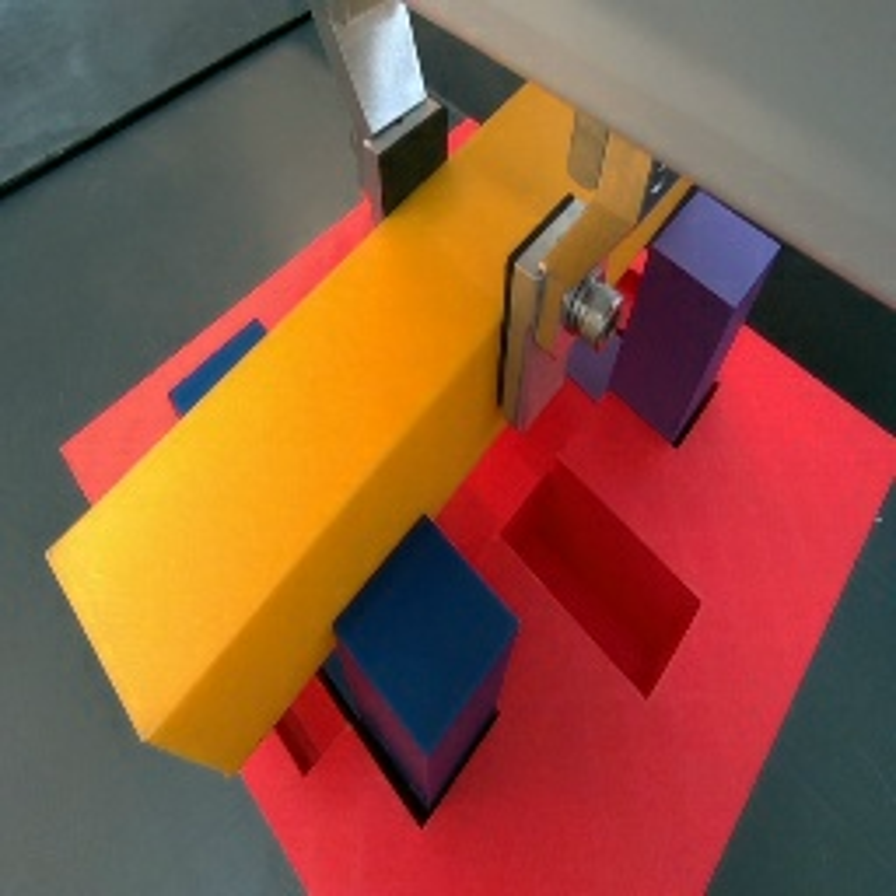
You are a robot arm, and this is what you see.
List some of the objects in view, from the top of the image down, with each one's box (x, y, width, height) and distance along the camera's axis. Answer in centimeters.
- purple block: [609, 192, 171, 249], 16.9 cm
- red board with slots: [63, 214, 833, 682], 19.3 cm
- blue block: [168, 318, 98, 98], 15.4 cm
- blue block: [336, 518, 182, 287], 11.9 cm

